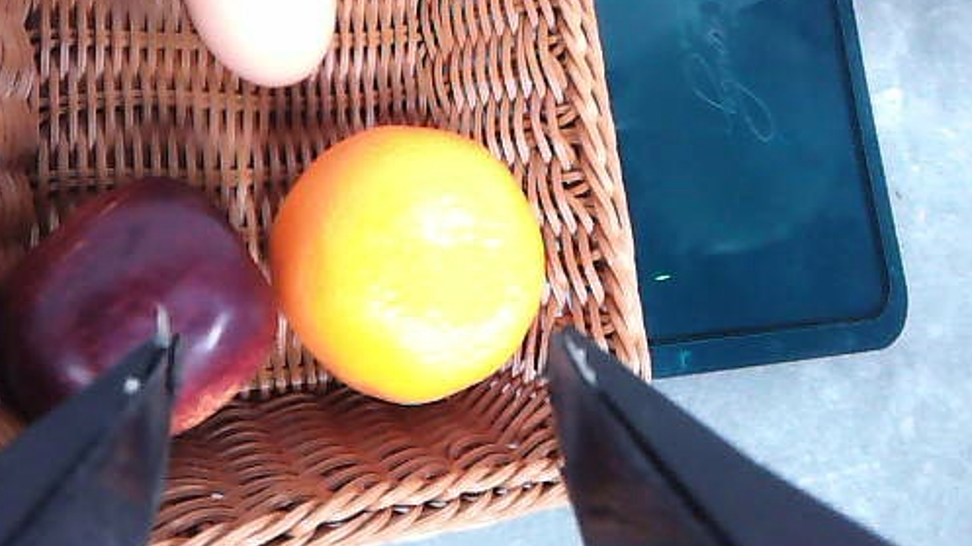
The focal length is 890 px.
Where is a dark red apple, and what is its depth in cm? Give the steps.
Pixel: (145, 247)
Opposite edges: (27, 411), (235, 233)
Size in the image = √((235 − 27)² + (411 − 233)²) = 274 px
Physical size ≈ 6.3 cm
Depth = focal length × physical size / size in the image = 890 × 6.3 / 274 = 20.5 cm
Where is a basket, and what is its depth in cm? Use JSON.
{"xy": [45, 75], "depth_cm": 26.3}
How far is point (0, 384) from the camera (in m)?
0.21
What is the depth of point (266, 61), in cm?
25.6
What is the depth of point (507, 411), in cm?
26.7
